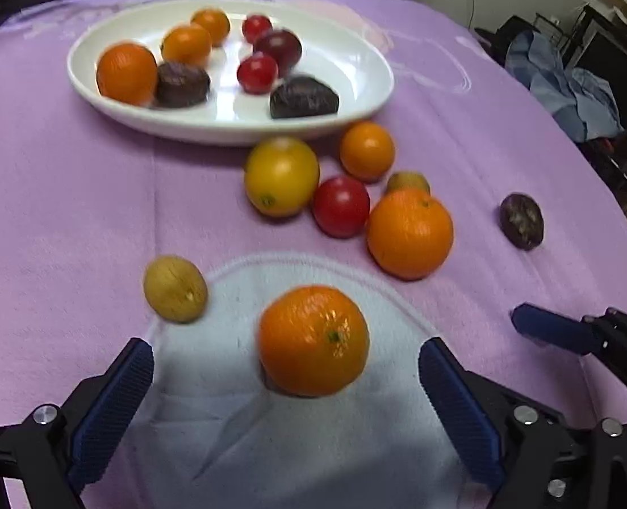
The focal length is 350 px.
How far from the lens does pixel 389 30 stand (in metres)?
0.387

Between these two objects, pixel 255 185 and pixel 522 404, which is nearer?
pixel 522 404

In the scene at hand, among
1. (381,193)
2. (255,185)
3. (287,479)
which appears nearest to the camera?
(287,479)

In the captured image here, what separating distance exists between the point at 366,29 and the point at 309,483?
1.440 ft

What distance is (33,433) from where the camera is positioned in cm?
5.3

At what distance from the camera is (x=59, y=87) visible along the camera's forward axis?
0.201m

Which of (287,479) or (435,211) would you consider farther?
(435,211)

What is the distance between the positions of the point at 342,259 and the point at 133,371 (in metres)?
0.115

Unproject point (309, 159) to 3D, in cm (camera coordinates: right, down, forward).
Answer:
(-0.2, -4.6, 16.6)

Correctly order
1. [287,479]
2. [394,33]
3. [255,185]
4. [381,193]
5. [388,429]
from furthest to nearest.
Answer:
[394,33] > [381,193] > [255,185] > [388,429] > [287,479]

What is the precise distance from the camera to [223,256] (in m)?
0.161

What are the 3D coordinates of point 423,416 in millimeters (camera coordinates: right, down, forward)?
(51, 73, 141)

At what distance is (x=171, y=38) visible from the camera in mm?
207

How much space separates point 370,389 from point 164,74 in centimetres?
21.5

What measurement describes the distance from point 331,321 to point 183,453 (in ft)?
0.249

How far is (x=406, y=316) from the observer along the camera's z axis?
168 mm

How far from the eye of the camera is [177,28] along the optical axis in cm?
20.9

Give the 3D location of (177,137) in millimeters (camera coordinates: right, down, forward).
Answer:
(-73, -63, 171)

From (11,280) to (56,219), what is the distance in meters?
0.041

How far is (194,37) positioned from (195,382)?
23.3cm

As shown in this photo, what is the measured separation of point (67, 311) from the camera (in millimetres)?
125

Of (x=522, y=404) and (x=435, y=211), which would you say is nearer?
(x=522, y=404)

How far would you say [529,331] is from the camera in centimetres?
17.4
